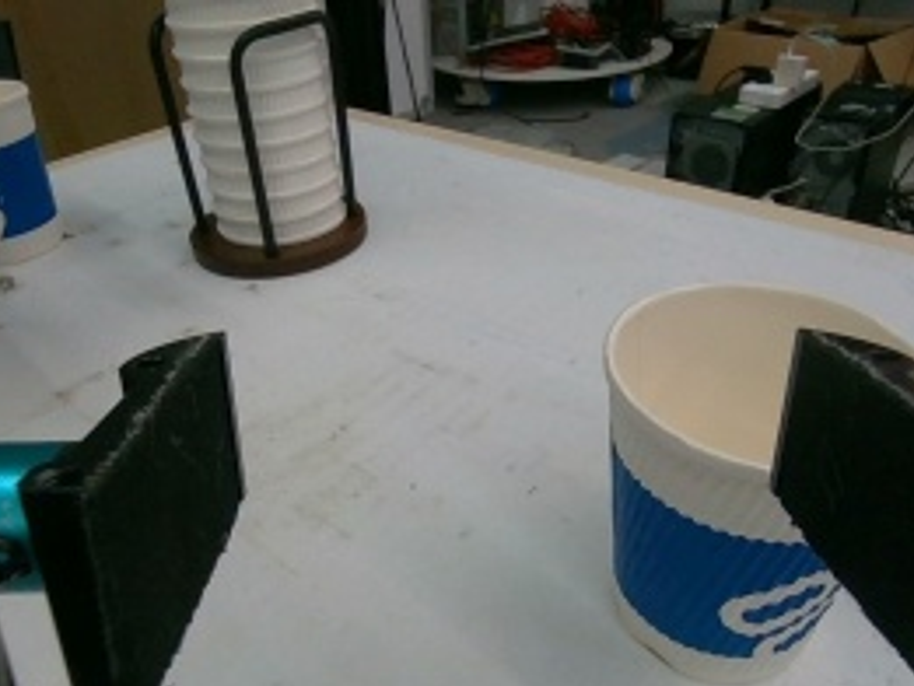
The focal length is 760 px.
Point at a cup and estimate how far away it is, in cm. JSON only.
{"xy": [723, 582], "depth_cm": 18.0}
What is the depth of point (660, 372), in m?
0.21
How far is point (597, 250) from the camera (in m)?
0.43
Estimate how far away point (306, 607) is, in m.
0.24
